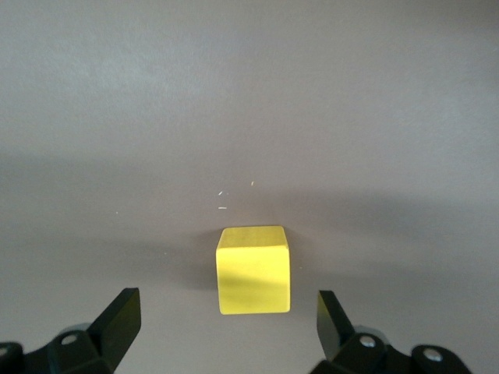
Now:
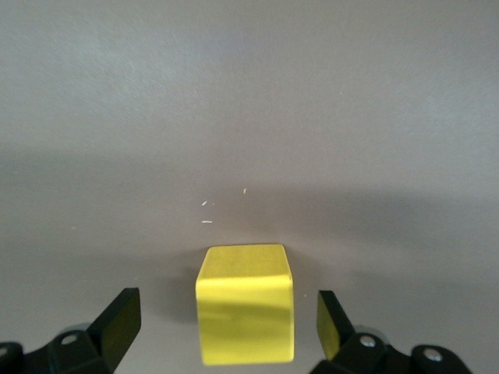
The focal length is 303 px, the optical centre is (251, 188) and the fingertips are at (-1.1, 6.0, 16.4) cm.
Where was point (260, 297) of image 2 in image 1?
[264, 261]
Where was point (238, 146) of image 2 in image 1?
[247, 148]
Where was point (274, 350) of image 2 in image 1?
[274, 303]
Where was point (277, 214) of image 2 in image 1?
[278, 202]
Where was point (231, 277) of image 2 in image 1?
[242, 247]
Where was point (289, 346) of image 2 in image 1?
[286, 301]
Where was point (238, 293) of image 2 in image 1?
[247, 258]
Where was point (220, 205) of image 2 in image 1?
[233, 194]
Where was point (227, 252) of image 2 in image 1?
[238, 231]
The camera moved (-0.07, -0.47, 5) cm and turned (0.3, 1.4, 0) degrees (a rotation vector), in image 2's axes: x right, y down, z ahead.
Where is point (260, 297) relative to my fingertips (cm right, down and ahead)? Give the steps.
In image 1: (264, 261)
Lens distortion: small
With the camera's turn undone = (264, 261) rotated by (-0.3, -1.4, 0) degrees = (257, 263)
Parallax in y = 263 - 297 = -34 px
Pixels from centre = 263 - 188 = 75 px
Depth = (focal length * move down - pixels from centre * move ahead) / parallax = (303 * (-0.47) - 75 * 5) / (-34) = (-142.41 - 375) / (-34) = -517.41 / (-34) = 15.2 cm
Right of the camera = (x - centre x) * depth / focal length = (260 - 251) * 15.2 / 303 = 0.5 cm
Down from the camera = (y - centre y) * depth / focal length = (297 - 188) * 15.2 / 303 = 5.5 cm
Offset = (right, down, depth) - fingertips = (0.5, 5.5, 15.2) - (-1.1, 6.0, 16.4) = (1.6, -0.5, -1.2) cm
Would closing now pinch that exact spot? yes
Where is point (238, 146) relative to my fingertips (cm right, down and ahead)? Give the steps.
In image 1: (247, 148)
Lens distortion: small
With the camera's turn undone = (247, 148) rotated by (-0.3, -1.4, 0) degrees = (240, 150)
Parallax in y = 150 - 146 = 4 px, too small to triangulate
Estimated depth ≈ 18.7 cm
Right of the camera = (x - centre x) * depth / focal length = (238 - 251) * 18.7 / 303 = -0.8 cm
Down from the camera = (y - centre y) * depth / focal length = (146 - 188) * 18.7 / 303 = -2.6 cm
Offset = (right, down, depth) - fingertips = (-0.8, -2.6, 18.7) - (-1.1, 6.0, 16.4) = (0.3, -8.6, 2.3) cm
Would closing now pinch that exact spot? no
